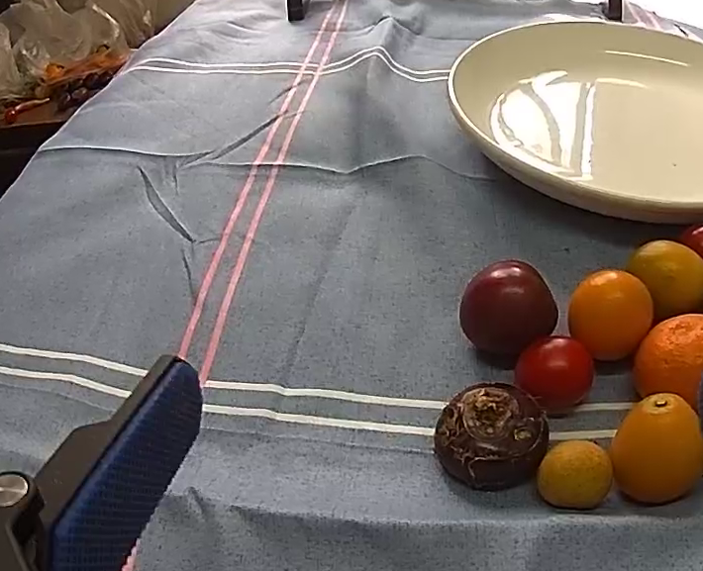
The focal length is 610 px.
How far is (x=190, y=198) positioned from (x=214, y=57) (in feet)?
0.672

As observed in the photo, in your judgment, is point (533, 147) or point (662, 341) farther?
point (533, 147)

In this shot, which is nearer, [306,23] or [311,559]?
[311,559]

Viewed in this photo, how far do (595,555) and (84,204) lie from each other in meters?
0.339

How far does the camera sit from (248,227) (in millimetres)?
342

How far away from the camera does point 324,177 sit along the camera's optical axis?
371mm

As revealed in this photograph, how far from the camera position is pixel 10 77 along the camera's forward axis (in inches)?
42.56

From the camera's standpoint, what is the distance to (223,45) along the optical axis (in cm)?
52.2

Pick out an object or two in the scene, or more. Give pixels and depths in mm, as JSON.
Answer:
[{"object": "empty white plate", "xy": [634, 122], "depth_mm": 380}]

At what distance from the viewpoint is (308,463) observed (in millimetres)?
232

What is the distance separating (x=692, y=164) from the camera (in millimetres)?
339

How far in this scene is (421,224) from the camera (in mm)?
330

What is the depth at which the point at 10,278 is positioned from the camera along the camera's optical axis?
0.313 meters

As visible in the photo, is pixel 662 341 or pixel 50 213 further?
pixel 50 213

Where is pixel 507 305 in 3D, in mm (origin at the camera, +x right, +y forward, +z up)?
(63, 241, -9)

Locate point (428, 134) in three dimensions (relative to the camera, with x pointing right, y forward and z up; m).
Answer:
(0.050, 0.392, 0.100)

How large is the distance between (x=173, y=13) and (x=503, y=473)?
1466 millimetres

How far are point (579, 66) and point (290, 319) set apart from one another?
12.47 inches
